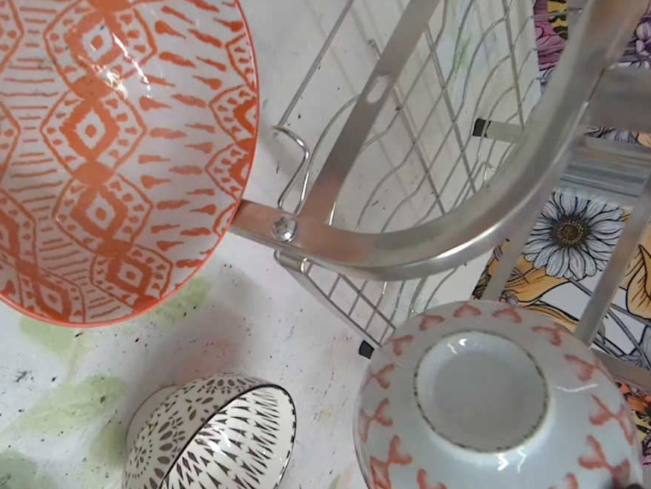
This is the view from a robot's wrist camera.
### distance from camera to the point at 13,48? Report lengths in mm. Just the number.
148

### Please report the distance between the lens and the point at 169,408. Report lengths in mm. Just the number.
233

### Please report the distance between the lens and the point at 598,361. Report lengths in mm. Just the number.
233

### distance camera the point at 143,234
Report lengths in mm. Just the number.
192

